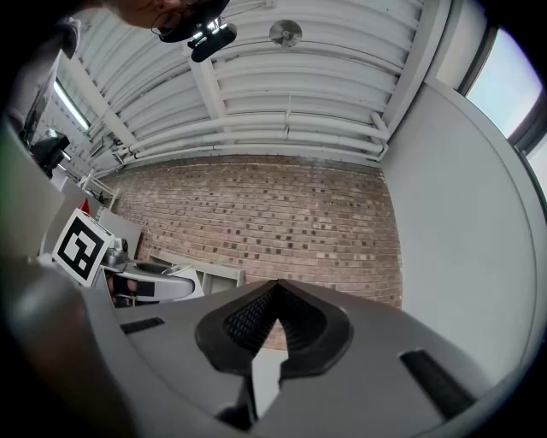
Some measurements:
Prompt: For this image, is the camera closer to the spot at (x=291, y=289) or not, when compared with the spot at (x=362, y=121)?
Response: Yes.

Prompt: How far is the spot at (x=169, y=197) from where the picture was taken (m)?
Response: Approx. 1.246 meters.

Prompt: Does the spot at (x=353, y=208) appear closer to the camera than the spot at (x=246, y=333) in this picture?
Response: No.

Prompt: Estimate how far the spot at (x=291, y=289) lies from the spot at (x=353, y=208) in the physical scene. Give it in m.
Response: Approx. 1.218 meters.

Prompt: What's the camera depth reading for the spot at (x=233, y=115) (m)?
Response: Approx. 1.252 meters.

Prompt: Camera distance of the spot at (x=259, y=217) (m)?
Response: Approx. 1.092 meters.

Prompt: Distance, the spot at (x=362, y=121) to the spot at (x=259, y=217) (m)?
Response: Approx. 1.544 meters.

